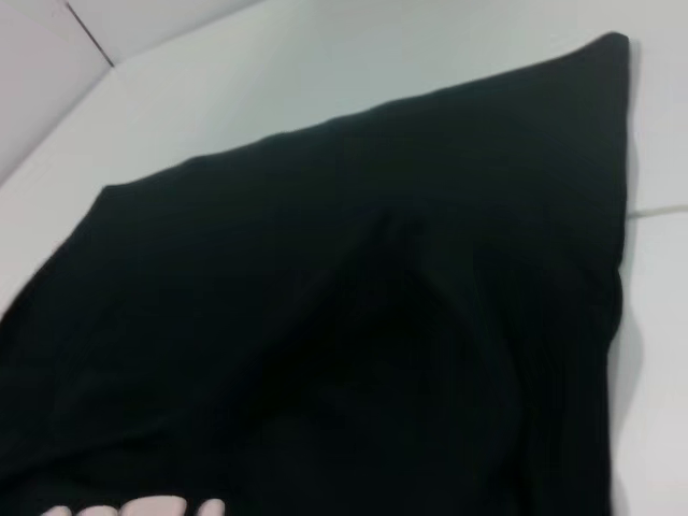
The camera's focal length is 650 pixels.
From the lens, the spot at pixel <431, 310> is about 0.342 meters away.
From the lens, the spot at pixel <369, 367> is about 0.339 meters away.
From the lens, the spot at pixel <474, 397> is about 0.293 meters away.
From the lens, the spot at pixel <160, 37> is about 1.036 meters away.
